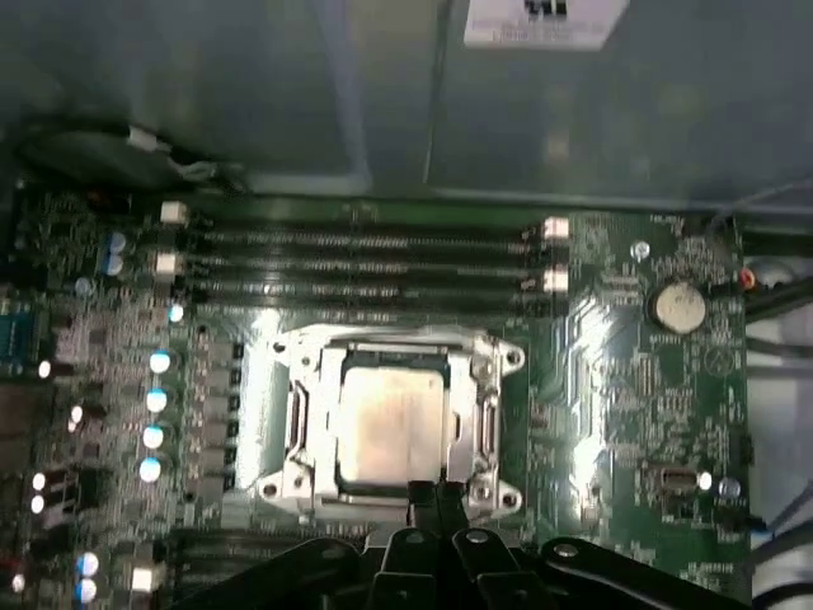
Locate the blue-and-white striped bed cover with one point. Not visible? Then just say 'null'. null
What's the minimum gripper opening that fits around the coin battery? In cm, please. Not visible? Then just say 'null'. 2.1
